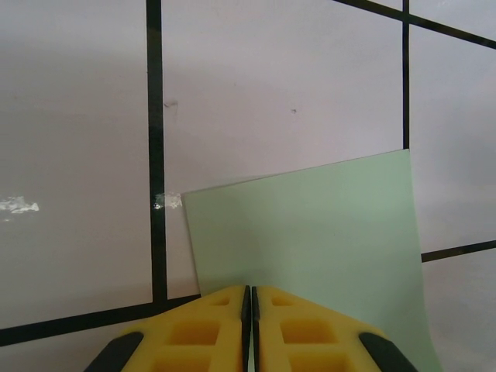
left-right and up-down from the gripper axis to the mint-green paper sheet seen at (x=326, y=234): Right 1.1 inches, then up 0.4 inches
